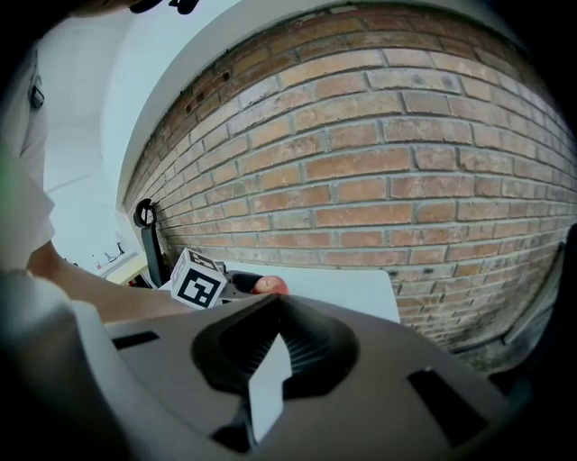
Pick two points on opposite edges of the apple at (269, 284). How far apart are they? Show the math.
True size ≈ 6.9 cm
Opposite edges: (254, 284), (286, 284)
Size in pixels = 286 − 254 = 32 px
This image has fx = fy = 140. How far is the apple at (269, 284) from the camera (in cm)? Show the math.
Depth = focal length × true size / size in pixels = 140 × 6.9 / 32 = 30.2 cm
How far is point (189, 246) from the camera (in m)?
0.658
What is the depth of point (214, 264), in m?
0.231
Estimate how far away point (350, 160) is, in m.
0.253
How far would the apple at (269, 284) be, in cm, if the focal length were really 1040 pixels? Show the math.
Depth = focal length × true size / size in pixels = 1040 × 6.9 / 32 = 224.2 cm
